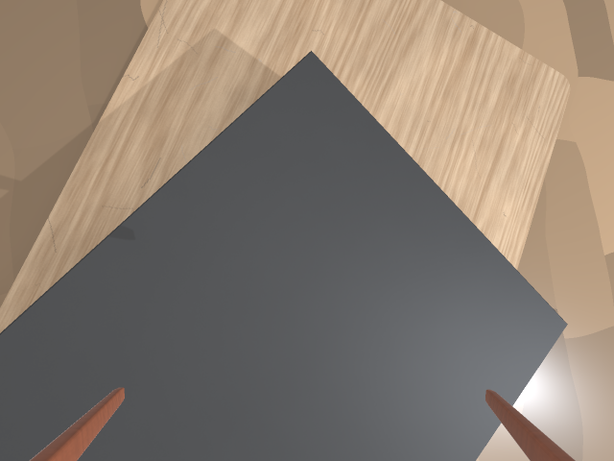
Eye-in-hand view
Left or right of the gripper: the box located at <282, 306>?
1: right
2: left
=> 2
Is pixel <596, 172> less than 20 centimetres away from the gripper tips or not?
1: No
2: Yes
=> 1
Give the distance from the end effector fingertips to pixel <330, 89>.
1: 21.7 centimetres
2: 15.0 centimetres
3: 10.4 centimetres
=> 2
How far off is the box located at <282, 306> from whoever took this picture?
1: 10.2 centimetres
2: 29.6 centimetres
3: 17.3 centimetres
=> 3
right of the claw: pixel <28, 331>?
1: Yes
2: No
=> 2
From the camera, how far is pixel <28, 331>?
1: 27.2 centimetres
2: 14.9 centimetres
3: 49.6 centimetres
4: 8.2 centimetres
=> 2
